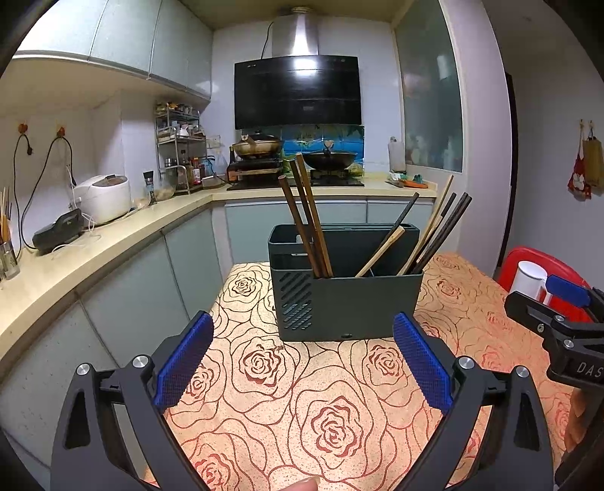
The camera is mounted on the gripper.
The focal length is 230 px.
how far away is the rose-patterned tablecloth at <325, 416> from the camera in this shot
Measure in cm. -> 21.8
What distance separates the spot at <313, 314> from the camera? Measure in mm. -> 318
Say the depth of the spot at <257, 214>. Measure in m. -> 1.167
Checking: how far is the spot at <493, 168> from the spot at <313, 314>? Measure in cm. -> 104.7
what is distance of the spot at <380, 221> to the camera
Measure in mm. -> 1147
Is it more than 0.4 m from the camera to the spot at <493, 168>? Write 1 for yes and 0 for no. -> 1
